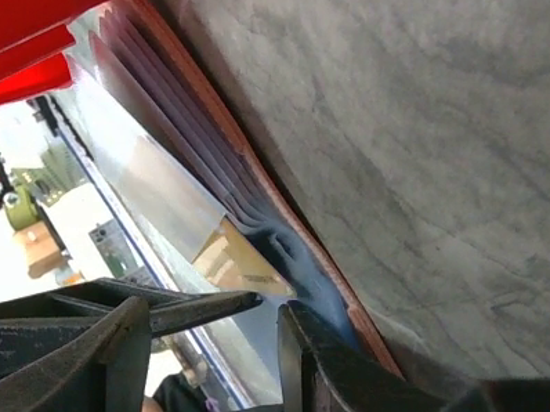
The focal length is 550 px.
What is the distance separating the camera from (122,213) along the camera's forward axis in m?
0.487

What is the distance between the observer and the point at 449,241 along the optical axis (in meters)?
0.081

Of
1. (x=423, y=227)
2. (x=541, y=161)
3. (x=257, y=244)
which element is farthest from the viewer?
(x=257, y=244)

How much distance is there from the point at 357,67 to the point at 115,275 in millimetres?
1079

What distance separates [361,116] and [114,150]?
0.842ft

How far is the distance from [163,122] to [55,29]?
40mm

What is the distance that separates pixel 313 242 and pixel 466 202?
0.051 m

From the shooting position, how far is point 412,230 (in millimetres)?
87

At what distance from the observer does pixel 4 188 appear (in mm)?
1627

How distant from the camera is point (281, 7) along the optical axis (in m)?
0.087

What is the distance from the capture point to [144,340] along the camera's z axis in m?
0.130

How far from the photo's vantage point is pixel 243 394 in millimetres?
402

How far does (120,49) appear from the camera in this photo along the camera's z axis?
0.424ft

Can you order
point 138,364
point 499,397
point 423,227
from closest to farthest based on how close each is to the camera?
point 499,397, point 423,227, point 138,364

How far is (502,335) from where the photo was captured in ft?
0.266

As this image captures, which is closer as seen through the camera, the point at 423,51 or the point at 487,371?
the point at 423,51

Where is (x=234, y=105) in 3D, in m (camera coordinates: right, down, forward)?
(-0.009, -0.022, 0.124)

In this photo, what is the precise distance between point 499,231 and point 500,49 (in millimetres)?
24

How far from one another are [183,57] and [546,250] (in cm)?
8.6

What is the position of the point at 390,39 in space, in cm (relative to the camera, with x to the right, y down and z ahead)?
(1.4, -2.0, 7.0)

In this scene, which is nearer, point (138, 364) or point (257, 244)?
point (138, 364)

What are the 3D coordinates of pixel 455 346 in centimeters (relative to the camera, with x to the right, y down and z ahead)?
(3.1, 2.4, 9.4)

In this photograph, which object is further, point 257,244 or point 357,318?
point 257,244
